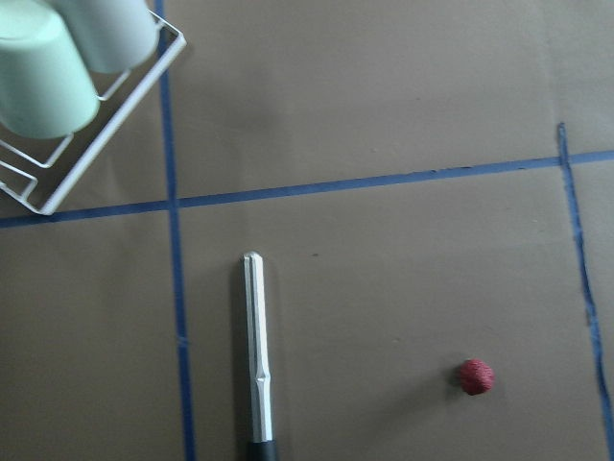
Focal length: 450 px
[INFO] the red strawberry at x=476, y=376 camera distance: 40.2 cm
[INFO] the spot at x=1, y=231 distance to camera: 43.4 cm
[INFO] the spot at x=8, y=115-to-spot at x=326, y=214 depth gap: 10.4 cm
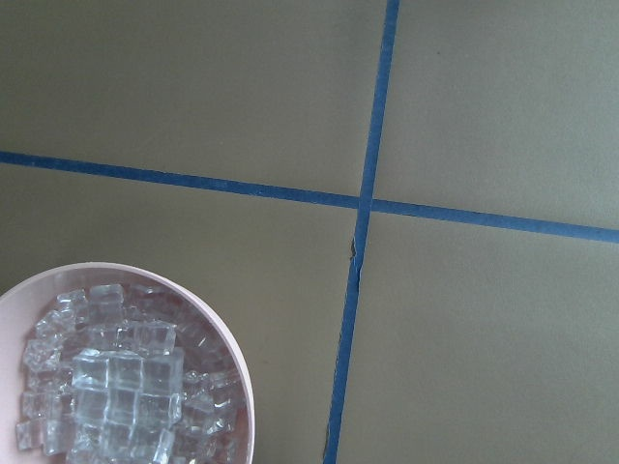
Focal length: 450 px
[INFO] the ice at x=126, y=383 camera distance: 31.4 cm
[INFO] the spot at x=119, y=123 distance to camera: 38.8 cm
